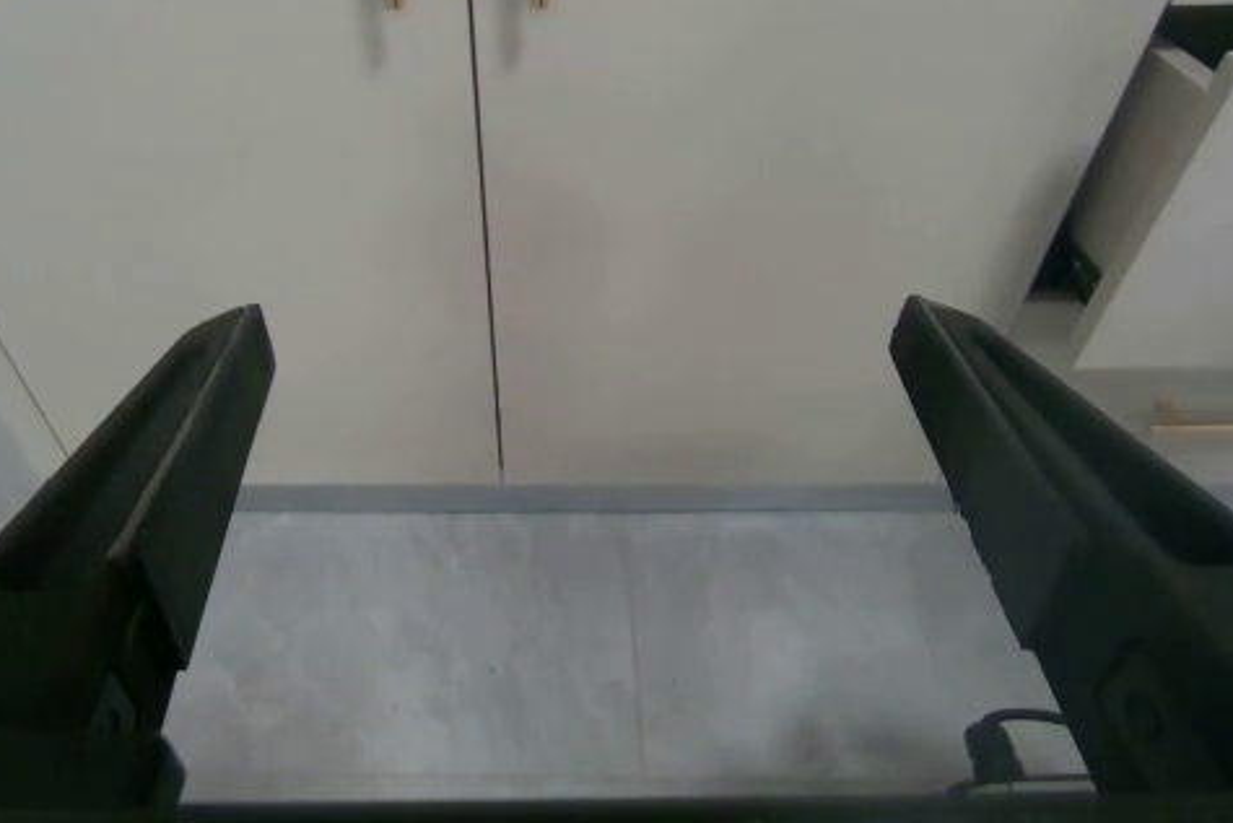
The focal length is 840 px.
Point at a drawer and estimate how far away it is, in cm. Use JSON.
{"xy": [1216, 201], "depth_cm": 47.6}
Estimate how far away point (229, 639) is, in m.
0.803
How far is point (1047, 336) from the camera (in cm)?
65.2
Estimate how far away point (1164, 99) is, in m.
0.505
